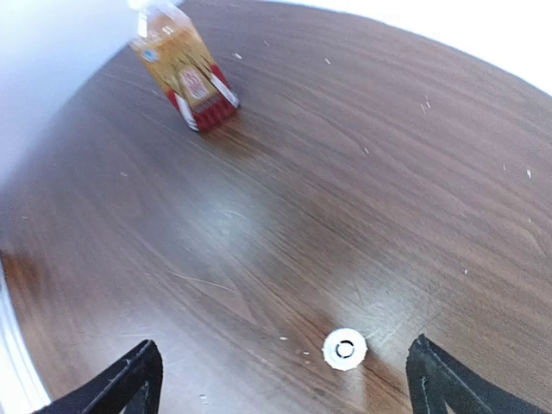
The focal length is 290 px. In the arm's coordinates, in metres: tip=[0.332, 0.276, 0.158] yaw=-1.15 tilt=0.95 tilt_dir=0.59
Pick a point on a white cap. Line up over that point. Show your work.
White cap: at (346, 348)
Spot straight below the gripper: (324, 358)
Error right in the picture ≈ 0.017 m
Error up in the picture ≈ 0.007 m
Picture right, in the arm's axes = (cos(yaw), sin(yaw)) = (cos(-1.15), sin(-1.15)) = (0.408, -0.913)
Picture up, in the arm's axes = (-sin(yaw), cos(yaw)) = (0.913, 0.408)
Move = error right · picture right + error up · picture up = 0.017 · (0.408, -0.913) + 0.007 · (0.913, 0.408) = (0.013, -0.013) m
New position = tip + move = (0.332, 0.276) + (0.013, -0.013) = (0.345, 0.263) m
Distance to move = √(0.013² + (-0.013)²) = 0.018 m
Already lined up (within 0.02 m)? 0.018 < 0.02, so yes
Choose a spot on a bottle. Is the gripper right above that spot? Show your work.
Bottle: at (167, 45)
Spot straight below the gripper: (324, 358)
Error right in the picture ≈ -0.106 m
Error up in the picture ≈ 0.247 m
Picture right, in the arm's axes = (cos(yaw), sin(yaw)) = (cos(-1.15), sin(-1.15)) = (0.408, -0.913)
Picture up, in the arm's axes = (-sin(yaw), cos(yaw)) = (0.913, 0.408)
Move = error right · picture right + error up · picture up = -0.106 · (0.408, -0.913) + 0.247 · (0.913, 0.408) = (0.182, 0.198) m
New position = tip + move = (0.332, 0.276) + (0.182, 0.198) = (0.514, 0.474) m
Distance to move = √(0.182² + 0.198²) = 0.269 m
Lined up (within 0.02 m)? 0.269 ≥ 0.02, so no
